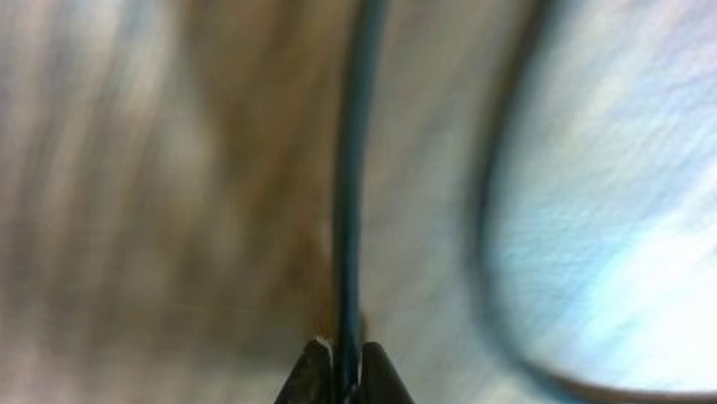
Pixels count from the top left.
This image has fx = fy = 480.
The actual distance between pixel 489,268 and pixel 201,9 is close to 6.9cm.
In camera coordinates, pixel 423,222 has a depth of 8.9cm.
Between pixel 573,97 and pixel 423,222, the distance is 3.4cm.
The distance from the camera to pixel 192,330 is 9.7cm.
Measured from the camera, pixel 267,33 is 7.4cm away.
The z-distance from the camera to pixel 397,201 is 8.7cm.
